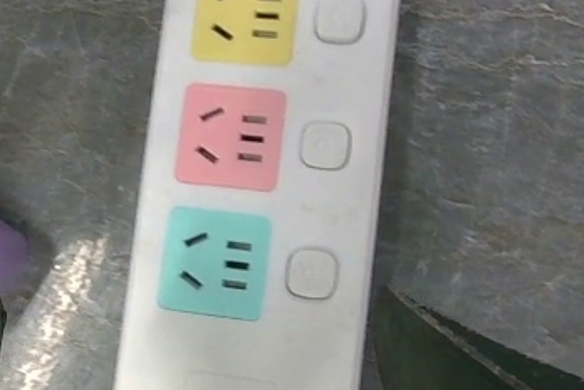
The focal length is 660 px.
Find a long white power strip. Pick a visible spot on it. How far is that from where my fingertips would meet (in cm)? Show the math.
Where the fingertips would meet: at (186, 305), depth ≈ 14.9 cm
Long white power strip: at (262, 128), depth ≈ 21.5 cm
Forward = object depth − fingertip depth = 21.5 − 14.9 = 6.6 cm
Right of the fingertips ≈ 2.4 cm
Down from the fingertips ≈ -4.8 cm
Distance = √(forward² + right² + down²) = √(6.6² + 2.4² + (-4.8)²) = 8.5 cm
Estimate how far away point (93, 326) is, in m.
0.250
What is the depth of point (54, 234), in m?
0.256
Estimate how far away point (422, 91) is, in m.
0.237
